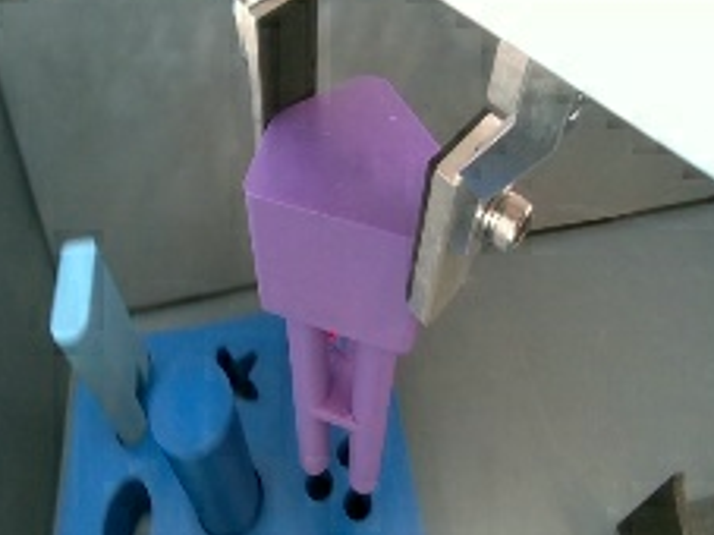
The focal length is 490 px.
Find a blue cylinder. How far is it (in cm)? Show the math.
Pixel: (193, 420)
Opposite edges: (170, 459), (242, 436)
Size in pixels = √((242 - 170)² + (459 - 436)²) = 76 px
True size ≈ 3.8 cm
Distance from the camera = focal length · true size / size in pixels = 490 · 3.8 / 76 = 24.5 cm
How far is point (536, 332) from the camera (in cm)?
42.6
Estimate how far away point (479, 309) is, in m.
0.438
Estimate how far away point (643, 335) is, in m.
0.421
